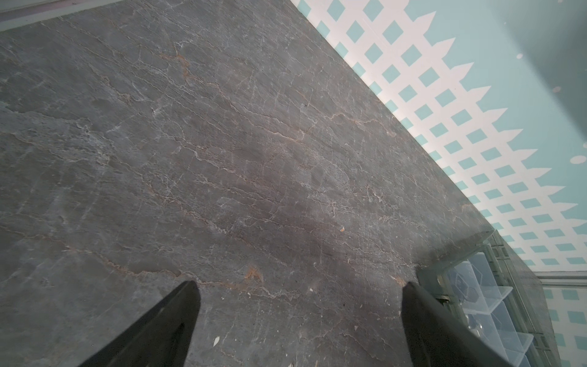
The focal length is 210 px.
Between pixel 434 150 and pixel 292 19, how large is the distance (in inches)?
18.32

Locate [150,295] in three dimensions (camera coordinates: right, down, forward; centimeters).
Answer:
(-12.2, 9.2, 17.0)

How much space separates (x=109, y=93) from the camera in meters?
0.205

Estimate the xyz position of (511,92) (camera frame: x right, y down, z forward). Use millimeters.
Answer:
(428, -158, 409)

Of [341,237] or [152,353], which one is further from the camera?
[341,237]

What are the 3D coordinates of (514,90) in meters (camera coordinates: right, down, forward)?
(0.429, -0.160, 0.405)

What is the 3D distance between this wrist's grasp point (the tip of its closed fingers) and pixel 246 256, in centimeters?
13.8

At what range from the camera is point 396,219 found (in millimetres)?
366

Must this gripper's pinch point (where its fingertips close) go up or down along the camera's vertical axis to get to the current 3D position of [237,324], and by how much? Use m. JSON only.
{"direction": "down", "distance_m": 0.079}

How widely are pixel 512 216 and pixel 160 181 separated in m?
0.834

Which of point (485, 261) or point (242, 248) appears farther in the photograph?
point (485, 261)

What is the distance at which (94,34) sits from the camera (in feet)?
0.710

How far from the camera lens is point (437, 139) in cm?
53.1

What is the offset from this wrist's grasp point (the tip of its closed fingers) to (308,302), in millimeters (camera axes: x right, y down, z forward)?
(13, 84, 141)

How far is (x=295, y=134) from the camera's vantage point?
0.313 metres

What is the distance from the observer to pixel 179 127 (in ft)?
0.750

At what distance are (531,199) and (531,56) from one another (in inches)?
13.84

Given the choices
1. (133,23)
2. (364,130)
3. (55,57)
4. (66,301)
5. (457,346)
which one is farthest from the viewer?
(364,130)

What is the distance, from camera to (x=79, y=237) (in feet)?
0.527

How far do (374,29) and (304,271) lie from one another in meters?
0.472

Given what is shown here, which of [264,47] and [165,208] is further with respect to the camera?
[264,47]

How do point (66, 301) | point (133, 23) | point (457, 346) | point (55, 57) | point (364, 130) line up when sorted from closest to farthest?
point (457, 346) < point (66, 301) < point (55, 57) < point (133, 23) < point (364, 130)

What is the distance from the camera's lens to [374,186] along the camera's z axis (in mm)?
368

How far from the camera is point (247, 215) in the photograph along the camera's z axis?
0.769ft

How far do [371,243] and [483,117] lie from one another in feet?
1.300

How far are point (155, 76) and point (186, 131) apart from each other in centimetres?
7.0

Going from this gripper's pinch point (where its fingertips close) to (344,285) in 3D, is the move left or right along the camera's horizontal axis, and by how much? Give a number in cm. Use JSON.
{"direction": "right", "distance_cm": 6.3}
